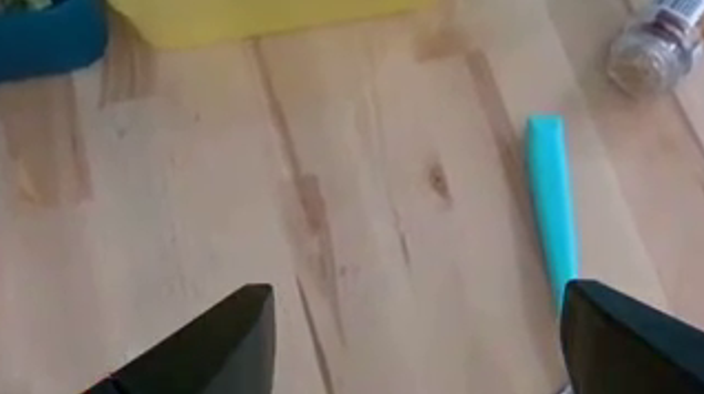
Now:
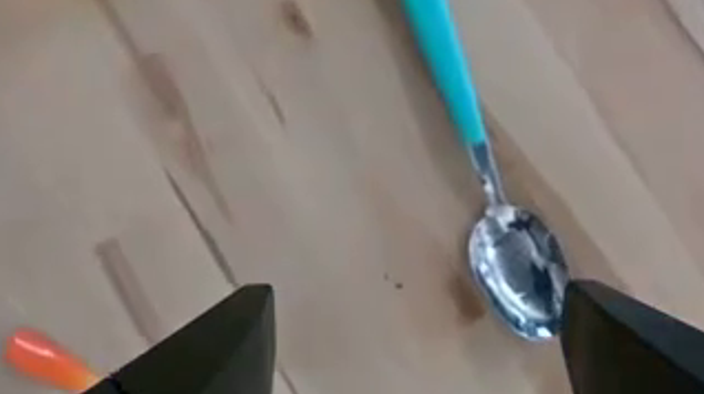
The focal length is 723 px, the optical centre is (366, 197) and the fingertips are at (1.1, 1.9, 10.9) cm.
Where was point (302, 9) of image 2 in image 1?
[445, 175]
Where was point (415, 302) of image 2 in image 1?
out of view
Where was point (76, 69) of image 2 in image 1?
[242, 170]
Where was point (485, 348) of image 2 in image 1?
out of view
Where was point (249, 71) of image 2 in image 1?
[389, 214]
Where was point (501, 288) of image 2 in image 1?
out of view
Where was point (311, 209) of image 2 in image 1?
[415, 347]
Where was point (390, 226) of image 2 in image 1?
[480, 380]
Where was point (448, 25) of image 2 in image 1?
[567, 220]
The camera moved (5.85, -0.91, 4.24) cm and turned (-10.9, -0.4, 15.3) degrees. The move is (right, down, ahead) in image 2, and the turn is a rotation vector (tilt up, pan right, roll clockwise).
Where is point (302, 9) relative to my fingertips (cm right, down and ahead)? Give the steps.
Match in image 1: (445, 175)
Lens distortion: small
With the camera's turn undone = (445, 175) rotated by (10.9, 0.4, -15.3) degrees = (425, 15)
Shift in x = 425 − 302 = 123 px
Pixels from centre = 425 − 366 = 59 px
Depth = (focal length × move right − pixels from centre × move ahead) / shift = (723 × 5.85 − 59 × 4.24) / 123 = (4229.55 − 250.16) / 123 = 3979.39 / 123 = 32.4 cm
Right of the camera = (x − centre x) × depth / focal length = (302 − 366) × 32.4 / 723 = -2.9 cm
Down from the camera = (y − centre y) × depth / focal length = (9 − 197) × 32.4 / 723 = -8.4 cm
Offset = (right, down, depth) − fingertips = (-2.9, -8.4, 32.4) − (1.1, 1.9, 10.9) = (-4.0, -10.3, 21.5) cm
Would the fingertips close on that exact spot? no
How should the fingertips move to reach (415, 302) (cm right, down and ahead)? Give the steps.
Match in image 1: out of view, so can't triangulate
Estimated depth ≈ 30.6 cm
Right of the camera = (x − centre x) × depth / focal length = (415 − 366) × 30.6 / 723 = 2.1 cm
Down from the camera = (y − centre y) × depth / focal length = (302 − 197) × 30.6 / 723 = 4.4 cm
Offset = (right, down, depth) − fingertips = (2.1, 4.4, 30.6) − (1.1, 1.9, 10.9) = (1.0, 2.5, 19.7) cm
Would the fingertips close on that exact spot? no
